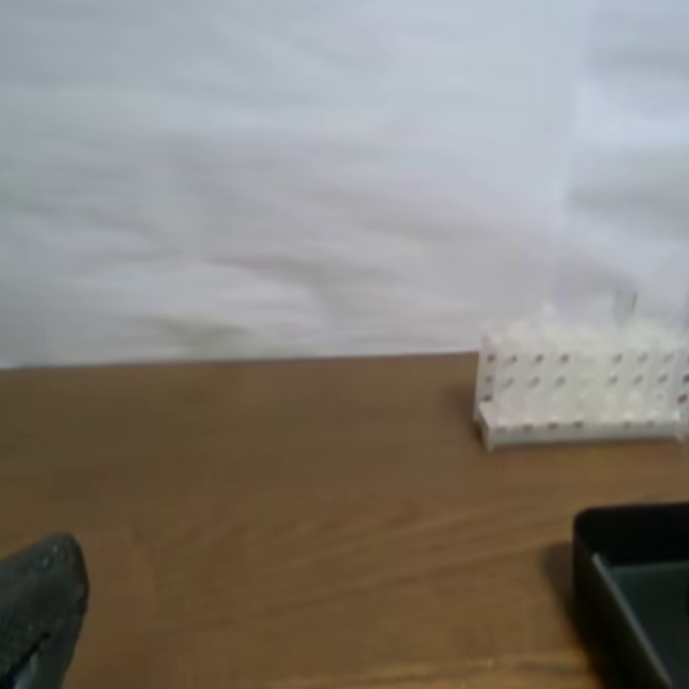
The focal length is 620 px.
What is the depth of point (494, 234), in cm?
63.4
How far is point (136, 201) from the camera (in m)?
0.57
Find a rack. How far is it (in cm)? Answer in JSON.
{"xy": [592, 379], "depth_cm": 50.5}
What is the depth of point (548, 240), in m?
0.64
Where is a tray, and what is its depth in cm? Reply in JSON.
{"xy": [684, 546], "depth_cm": 38.9}
